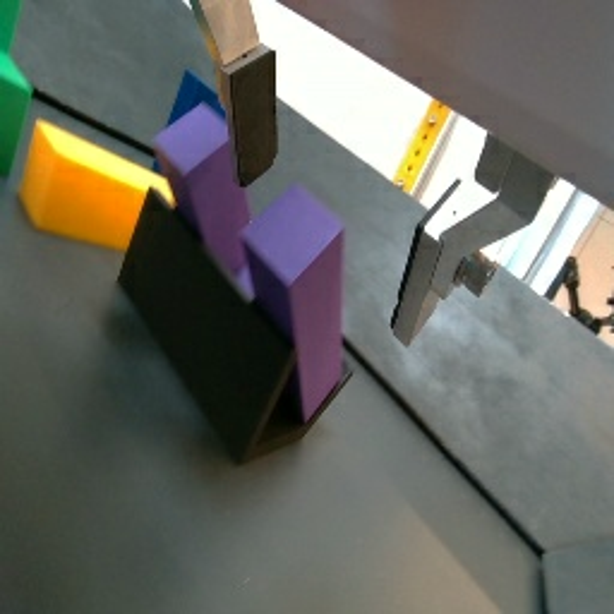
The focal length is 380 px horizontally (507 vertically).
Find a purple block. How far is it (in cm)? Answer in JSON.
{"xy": [296, 250], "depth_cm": 14.4}
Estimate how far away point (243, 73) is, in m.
0.136
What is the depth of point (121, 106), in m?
0.467
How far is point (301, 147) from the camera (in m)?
0.551
